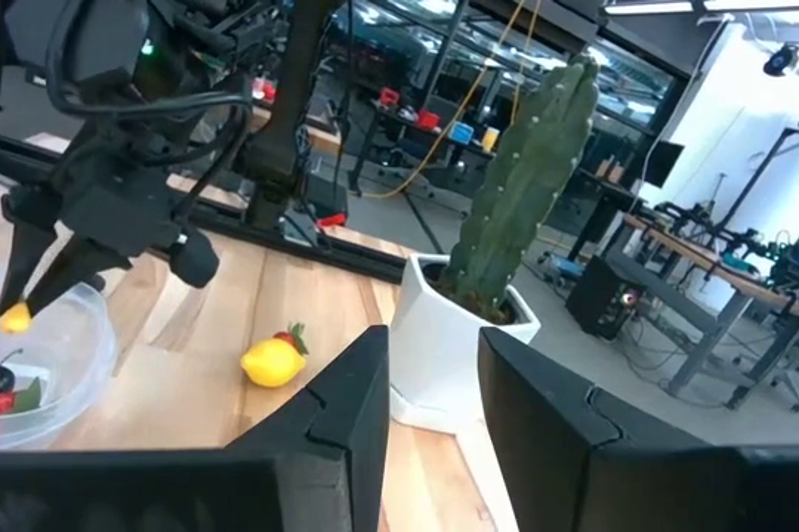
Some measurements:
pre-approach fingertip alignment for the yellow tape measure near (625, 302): Not in view
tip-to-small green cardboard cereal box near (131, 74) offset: Not in view
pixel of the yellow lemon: (272, 361)
